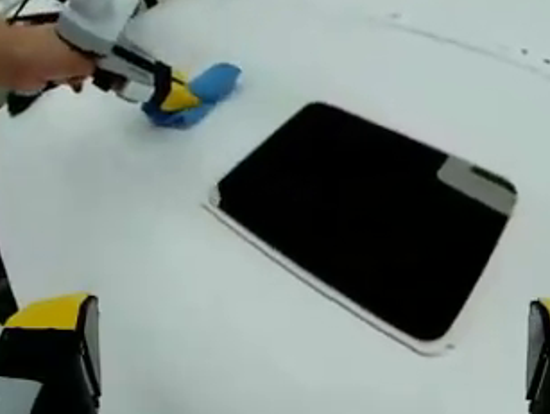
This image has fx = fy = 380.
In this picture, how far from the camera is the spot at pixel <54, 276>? about 30.8 centimetres
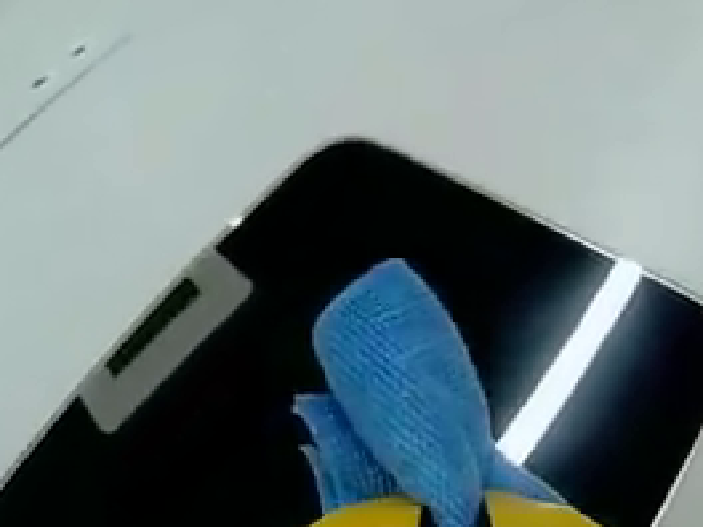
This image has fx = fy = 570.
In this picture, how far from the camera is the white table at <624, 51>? about 21.5 centimetres
